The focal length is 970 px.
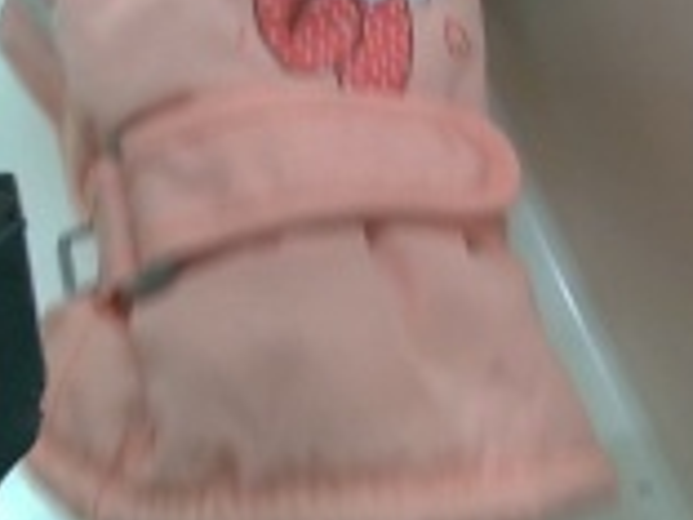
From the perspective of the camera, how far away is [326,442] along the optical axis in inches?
6.10

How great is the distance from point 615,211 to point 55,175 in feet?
0.45

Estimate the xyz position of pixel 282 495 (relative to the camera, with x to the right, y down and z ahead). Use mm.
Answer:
(-10, 37, 154)

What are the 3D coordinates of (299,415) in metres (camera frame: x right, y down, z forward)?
(-0.007, 0.025, 0.156)

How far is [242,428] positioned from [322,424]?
0.01m

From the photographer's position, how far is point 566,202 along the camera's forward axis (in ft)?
0.77

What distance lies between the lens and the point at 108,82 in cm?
17.7

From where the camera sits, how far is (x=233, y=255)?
164 millimetres

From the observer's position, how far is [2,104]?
0.829 feet

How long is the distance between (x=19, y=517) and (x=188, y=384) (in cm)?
8.5

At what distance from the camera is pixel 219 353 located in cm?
15.8

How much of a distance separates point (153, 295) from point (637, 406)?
0.12 meters

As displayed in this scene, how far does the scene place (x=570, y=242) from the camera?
239 mm

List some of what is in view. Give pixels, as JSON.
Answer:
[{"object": "pink winter glove", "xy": [290, 220]}]

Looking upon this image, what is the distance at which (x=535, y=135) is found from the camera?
23.9 cm
